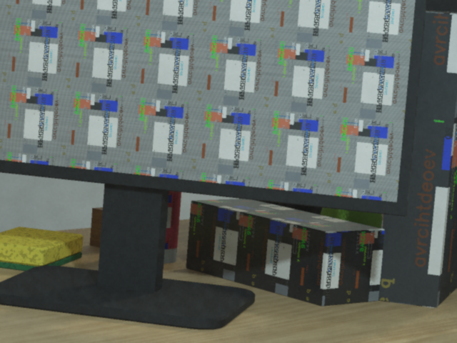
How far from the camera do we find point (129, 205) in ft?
5.010

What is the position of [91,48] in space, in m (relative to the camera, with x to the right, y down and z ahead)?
(-0.124, -0.110, 1.511)

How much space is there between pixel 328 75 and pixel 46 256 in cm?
36.1

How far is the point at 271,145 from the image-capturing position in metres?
1.482

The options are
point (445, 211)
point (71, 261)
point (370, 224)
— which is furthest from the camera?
point (370, 224)

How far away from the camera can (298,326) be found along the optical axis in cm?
147.8

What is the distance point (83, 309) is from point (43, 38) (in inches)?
10.00

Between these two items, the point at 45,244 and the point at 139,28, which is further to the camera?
the point at 45,244

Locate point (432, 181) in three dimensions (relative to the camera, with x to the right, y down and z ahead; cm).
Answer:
(19.6, 0.9, 160.9)

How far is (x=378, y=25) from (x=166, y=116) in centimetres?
20.7

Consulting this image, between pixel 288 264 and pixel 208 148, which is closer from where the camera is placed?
pixel 208 148

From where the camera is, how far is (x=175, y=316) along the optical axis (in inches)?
56.45

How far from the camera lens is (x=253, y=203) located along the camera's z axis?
1.738 metres

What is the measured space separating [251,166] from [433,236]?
0.227 m

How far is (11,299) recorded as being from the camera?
4.804 ft

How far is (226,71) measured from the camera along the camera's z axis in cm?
148.5

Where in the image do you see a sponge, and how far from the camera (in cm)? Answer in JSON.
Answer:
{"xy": [38, 248], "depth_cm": 163.6}

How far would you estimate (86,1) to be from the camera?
1.508 m
